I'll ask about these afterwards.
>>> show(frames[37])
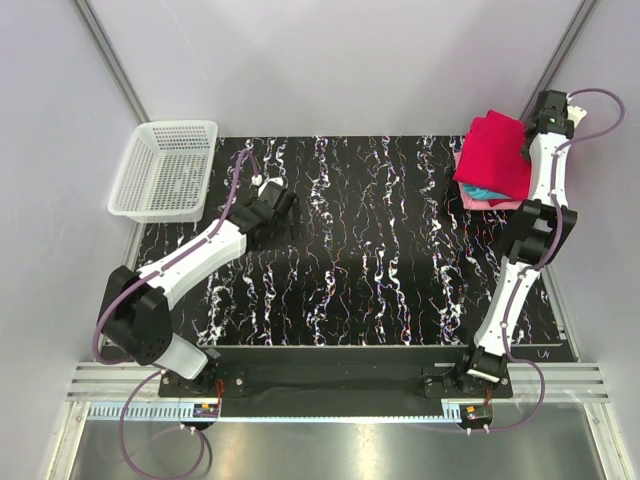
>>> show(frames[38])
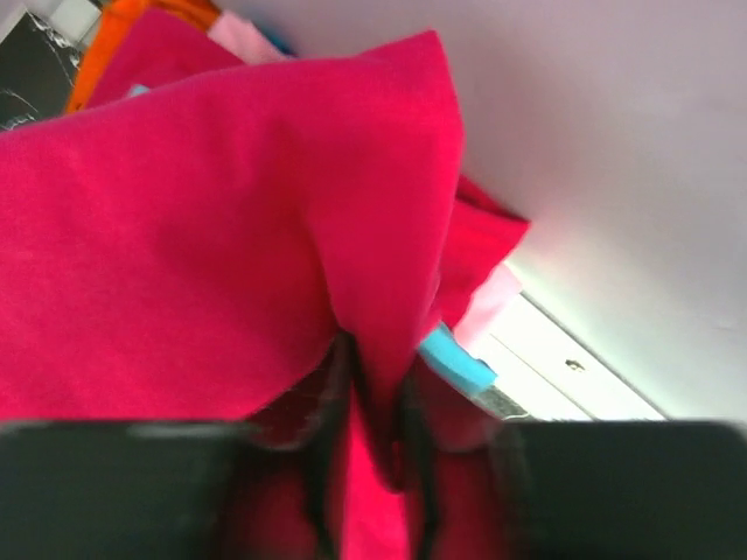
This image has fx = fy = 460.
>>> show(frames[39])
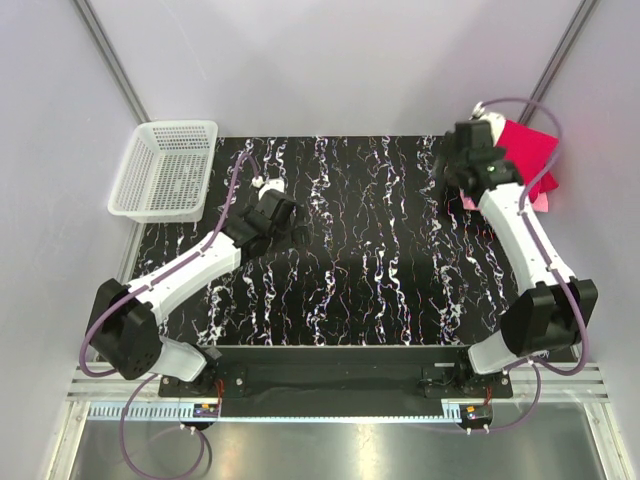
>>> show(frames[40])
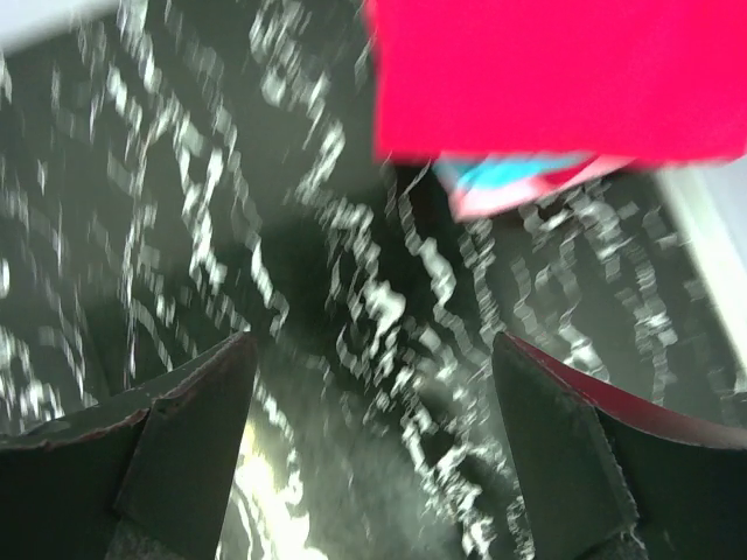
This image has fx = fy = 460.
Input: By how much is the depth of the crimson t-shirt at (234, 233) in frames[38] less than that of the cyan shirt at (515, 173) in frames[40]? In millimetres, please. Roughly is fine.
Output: 183
